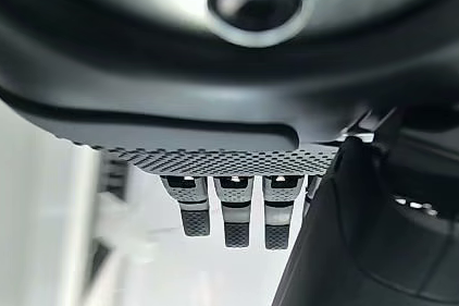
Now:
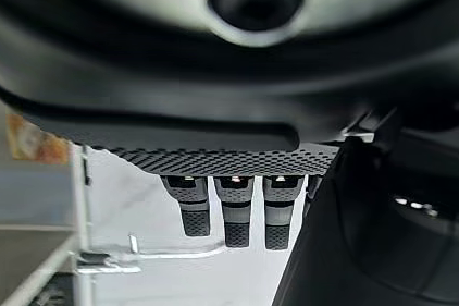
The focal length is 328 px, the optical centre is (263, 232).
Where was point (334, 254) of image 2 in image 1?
on the gripper
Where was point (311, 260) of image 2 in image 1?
on the gripper
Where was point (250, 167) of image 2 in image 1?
on the gripper
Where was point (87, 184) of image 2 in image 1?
hidden
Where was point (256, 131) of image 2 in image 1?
on the gripper
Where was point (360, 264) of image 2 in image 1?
on the gripper
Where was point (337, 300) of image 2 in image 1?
on the gripper
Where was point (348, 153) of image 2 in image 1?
on the gripper
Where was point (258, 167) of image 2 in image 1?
on the gripper
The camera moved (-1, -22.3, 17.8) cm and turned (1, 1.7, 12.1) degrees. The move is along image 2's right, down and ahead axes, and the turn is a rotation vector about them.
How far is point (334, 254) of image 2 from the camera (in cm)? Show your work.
Match in image 1: it moves with the camera, so can't triangulate
Estimated depth: about 6.4 cm
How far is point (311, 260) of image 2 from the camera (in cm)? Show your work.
Match in image 1: it moves with the camera, so can't triangulate
Estimated depth: about 6.8 cm
